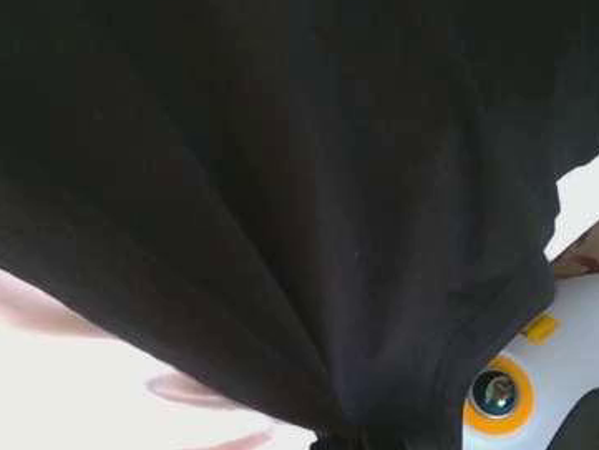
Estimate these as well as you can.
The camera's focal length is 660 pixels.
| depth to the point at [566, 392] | 66.1 cm. |
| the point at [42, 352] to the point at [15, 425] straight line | 3.1 cm. |
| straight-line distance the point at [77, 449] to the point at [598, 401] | 57.3 cm. |
